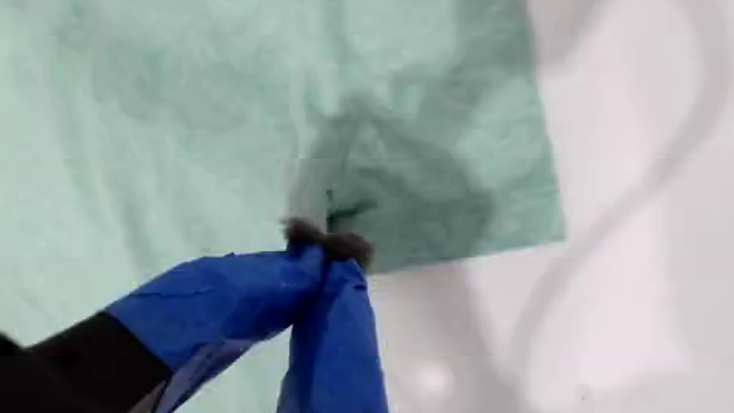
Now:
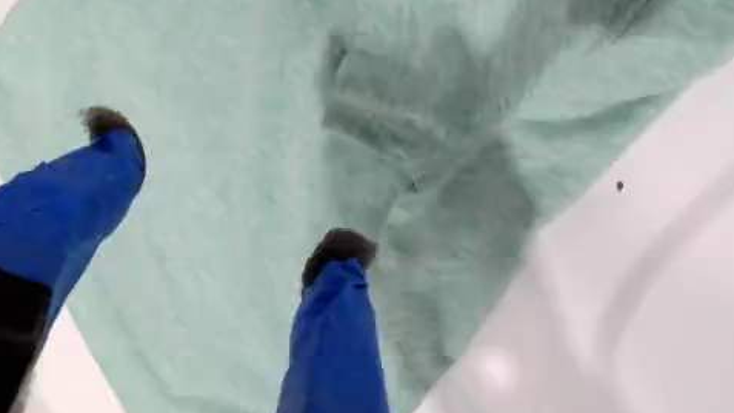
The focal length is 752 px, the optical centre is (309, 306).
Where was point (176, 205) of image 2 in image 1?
[30, 259]
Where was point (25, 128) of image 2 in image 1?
out of view
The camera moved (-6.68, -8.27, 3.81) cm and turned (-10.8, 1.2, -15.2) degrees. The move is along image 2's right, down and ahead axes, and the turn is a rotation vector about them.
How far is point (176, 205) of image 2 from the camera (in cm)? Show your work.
In image 1: (30, 259)
Lens distortion: small
Without the rotation = (30, 259) rotated by (10.8, -1.2, 15.2) degrees = (43, 36)
Disparity in y = 36 − 205 = -169 px
Pixels from centre = 36 − 306 = -270 px
Depth = (focal length × move down − pixels from centre × move ahead) / disparity = (752 × (-8.27) − (-270) × 3.81) / (-169) = (-6219.04 − (-1028.7)) / (-169) = -5190.34 / (-169) = 30.7 cm
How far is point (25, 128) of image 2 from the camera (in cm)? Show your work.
In image 1: out of view, so can't triangulate
Depth by eye ≈ 33.6 cm
